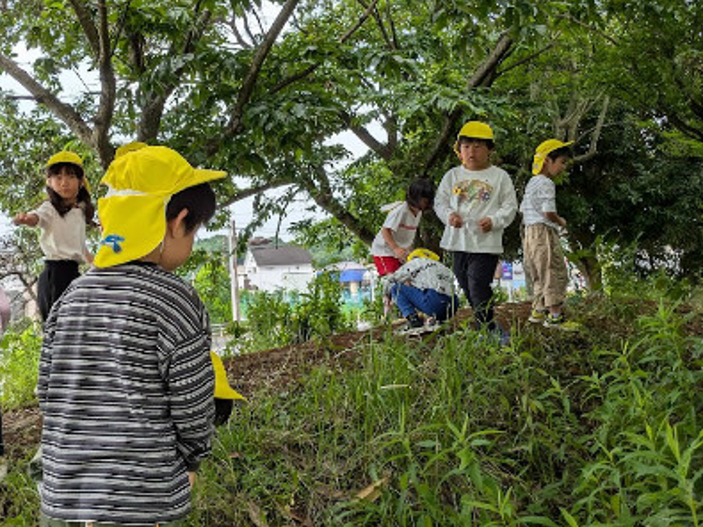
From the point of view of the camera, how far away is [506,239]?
11.8 metres

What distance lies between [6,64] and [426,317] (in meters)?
3.95

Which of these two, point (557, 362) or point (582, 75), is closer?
point (557, 362)

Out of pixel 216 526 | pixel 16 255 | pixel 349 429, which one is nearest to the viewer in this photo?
pixel 216 526

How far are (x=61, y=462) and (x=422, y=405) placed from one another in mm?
2124

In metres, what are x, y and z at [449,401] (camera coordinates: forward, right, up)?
(3.59, 0.42, -0.60)

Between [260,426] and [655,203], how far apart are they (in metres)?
9.28

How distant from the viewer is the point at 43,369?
204 cm

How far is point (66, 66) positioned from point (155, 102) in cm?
188

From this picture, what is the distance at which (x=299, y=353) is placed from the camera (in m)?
5.62

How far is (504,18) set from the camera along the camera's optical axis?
4487 mm

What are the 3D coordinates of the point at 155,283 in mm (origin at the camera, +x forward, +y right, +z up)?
(1994, -498, -52)

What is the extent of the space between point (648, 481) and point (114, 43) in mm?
4139

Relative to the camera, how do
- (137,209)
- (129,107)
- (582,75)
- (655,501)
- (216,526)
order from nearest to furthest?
(137,209), (655,501), (216,526), (129,107), (582,75)

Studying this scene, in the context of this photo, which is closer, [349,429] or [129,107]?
[349,429]

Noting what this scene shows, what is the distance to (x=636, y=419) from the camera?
129 inches

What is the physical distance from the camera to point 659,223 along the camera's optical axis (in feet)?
38.6

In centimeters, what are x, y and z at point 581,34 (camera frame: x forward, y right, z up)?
(721, 204, 205)

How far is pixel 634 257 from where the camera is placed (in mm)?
12348

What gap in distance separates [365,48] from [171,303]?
3.67 meters

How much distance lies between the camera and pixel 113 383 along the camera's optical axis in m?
1.93

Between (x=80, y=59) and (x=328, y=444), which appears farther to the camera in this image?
(x=80, y=59)

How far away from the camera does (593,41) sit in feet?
24.0
